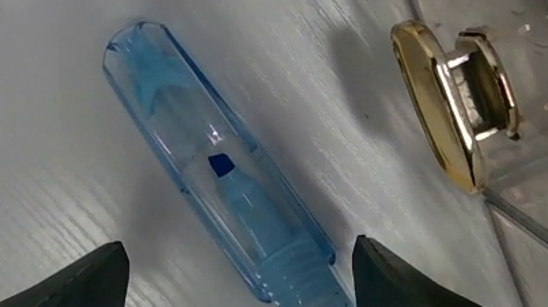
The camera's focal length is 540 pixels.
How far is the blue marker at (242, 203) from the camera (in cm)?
15.0
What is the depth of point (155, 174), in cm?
15.3
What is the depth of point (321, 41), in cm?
14.3
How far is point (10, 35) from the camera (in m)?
0.141
